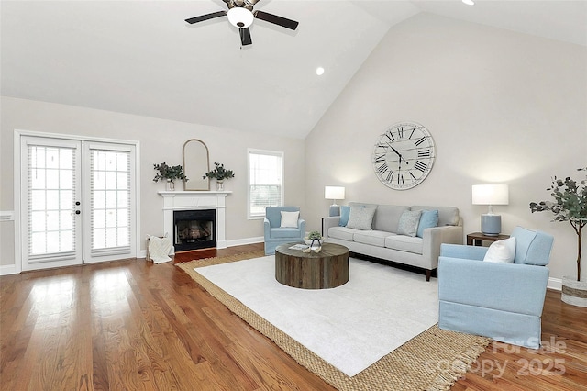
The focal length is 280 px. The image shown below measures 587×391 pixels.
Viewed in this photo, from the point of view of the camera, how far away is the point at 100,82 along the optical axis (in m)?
4.52

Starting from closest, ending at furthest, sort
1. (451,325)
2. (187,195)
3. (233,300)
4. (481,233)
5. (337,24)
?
(451,325)
(233,300)
(481,233)
(337,24)
(187,195)

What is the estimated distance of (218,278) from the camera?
403 cm

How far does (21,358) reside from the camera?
7.02ft

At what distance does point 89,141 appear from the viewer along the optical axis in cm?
492

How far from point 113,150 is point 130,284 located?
265 centimetres

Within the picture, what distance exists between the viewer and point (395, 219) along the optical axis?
497 cm

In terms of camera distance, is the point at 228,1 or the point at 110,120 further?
the point at 110,120

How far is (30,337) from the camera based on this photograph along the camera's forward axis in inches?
96.7

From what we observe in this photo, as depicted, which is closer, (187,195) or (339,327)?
(339,327)

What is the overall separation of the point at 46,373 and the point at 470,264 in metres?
3.36

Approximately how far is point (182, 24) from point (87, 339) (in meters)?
4.04

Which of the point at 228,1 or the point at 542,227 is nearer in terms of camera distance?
the point at 228,1

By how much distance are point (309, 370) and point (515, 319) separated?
1.73m

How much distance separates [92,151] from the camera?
4961 mm

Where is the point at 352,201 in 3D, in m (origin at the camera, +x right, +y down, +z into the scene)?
(1.32, 0.13, 6.27)

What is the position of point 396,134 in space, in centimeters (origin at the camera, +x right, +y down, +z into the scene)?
(197, -117, 536)

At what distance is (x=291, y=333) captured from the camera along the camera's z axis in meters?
2.47

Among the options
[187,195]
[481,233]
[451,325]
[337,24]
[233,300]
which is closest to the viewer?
[451,325]

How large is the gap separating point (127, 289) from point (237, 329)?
6.34ft

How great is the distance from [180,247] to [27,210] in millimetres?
2445

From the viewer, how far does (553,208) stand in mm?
3307

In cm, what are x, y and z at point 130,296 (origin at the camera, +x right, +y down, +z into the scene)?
(-196, 122, 338)
